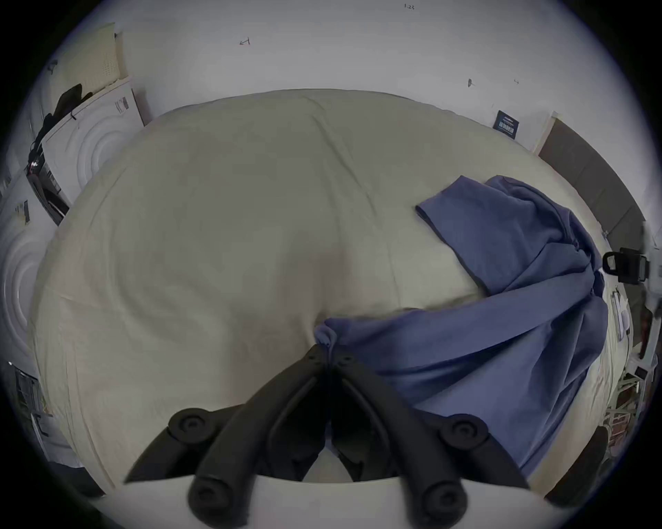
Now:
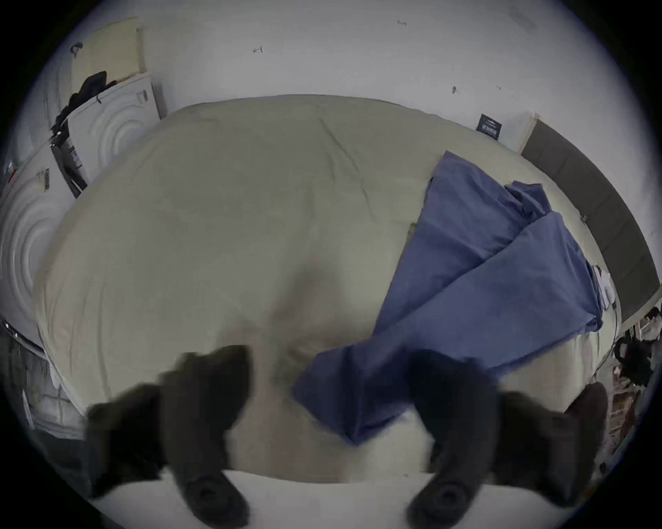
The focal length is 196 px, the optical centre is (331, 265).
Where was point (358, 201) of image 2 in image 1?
[385, 314]
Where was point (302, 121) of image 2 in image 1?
[293, 127]
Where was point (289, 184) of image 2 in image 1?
[262, 274]
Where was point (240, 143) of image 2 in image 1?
[204, 172]
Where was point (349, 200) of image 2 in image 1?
[369, 314]
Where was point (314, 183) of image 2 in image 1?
[306, 269]
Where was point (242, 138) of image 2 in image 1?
[208, 161]
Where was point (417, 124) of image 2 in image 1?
[439, 126]
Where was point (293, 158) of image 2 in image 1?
[272, 203]
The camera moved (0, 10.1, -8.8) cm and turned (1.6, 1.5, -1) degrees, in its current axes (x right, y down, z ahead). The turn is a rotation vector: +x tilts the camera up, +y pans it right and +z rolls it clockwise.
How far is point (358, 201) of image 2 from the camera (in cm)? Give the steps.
Match in image 1: (385, 314)
Lens distortion: small
Without the rotation = (385, 314) rotated by (-1.6, -1.5, 1) degrees = (379, 320)
Disparity in y = 320 - 201 = 119 px
Pixels from centre = 320 - 265 = 55 px
Depth = (focal length × move down - pixels from centre × move ahead) / disparity = (196 × 10.1 - 55 × (-8.8)) / 119 = (1979.6 - (-484)) / 119 = 2463.6 / 119 = 20.7 cm
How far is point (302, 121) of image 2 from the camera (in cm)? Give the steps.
Match in image 1: (293, 127)
Lens distortion: too large to triangulate
Estimated depth ≈ 34.7 cm
